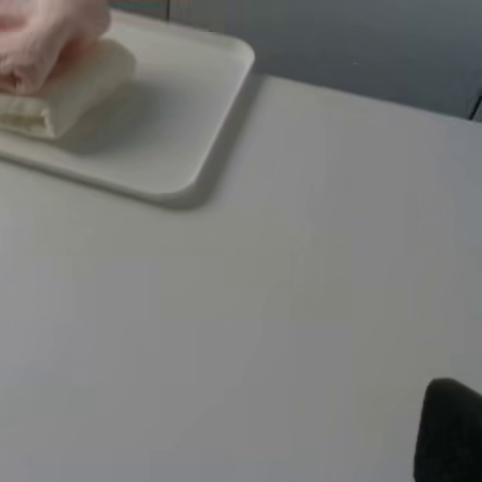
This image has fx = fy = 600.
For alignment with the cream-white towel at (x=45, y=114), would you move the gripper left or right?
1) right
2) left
2
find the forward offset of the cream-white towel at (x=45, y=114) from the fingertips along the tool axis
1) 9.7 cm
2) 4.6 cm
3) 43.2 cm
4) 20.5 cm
3
